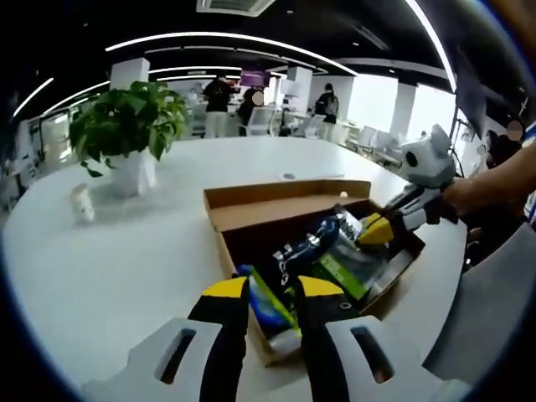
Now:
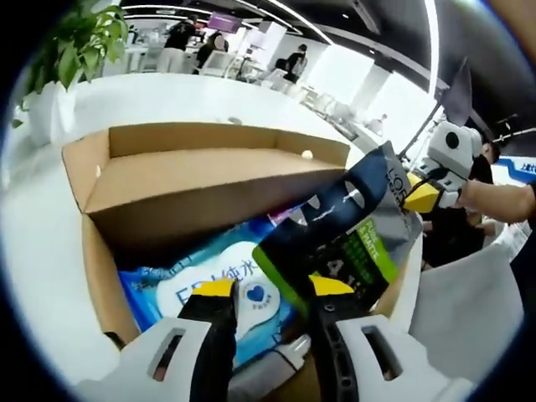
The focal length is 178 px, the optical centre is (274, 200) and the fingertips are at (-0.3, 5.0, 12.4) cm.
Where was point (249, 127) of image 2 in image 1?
[300, 182]
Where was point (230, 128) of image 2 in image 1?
[288, 184]
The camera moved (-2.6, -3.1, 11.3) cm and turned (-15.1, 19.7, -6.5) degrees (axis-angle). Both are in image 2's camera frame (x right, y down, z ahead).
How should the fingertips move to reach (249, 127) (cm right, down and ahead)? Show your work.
Same point in image 1: (300, 182)
Lens distortion: small
With the camera's turn undone = (300, 182) rotated by (15.1, -19.7, 6.5) degrees = (242, 131)
Parallax in x = 242 - 249 = -7 px, too small to triangulate
Depth: about 28.0 cm
Right of the camera: about -4.2 cm
Down from the camera: about -12.3 cm
From the fingertips = (right, down, depth) - fingertips = (-4.2, -12.3, 28.0) - (-0.3, 5.0, 12.4) = (-3.9, -17.3, 15.6) cm
Between the fingers? no
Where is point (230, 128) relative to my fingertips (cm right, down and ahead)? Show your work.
Same point in image 1: (288, 184)
Lens distortion: small
With the camera's turn undone = (288, 184) rotated by (15.1, -19.7, 6.5) degrees = (229, 131)
Parallax in y = 131 - 128 = 3 px, too small to triangulate
Depth: about 25.6 cm
Right of the camera: about -6.8 cm
Down from the camera: about -11.2 cm
From the fingertips = (right, down, depth) - fingertips = (-6.8, -11.2, 25.6) - (-0.3, 5.0, 12.4) = (-6.5, -16.2, 13.2) cm
Between the fingers? no
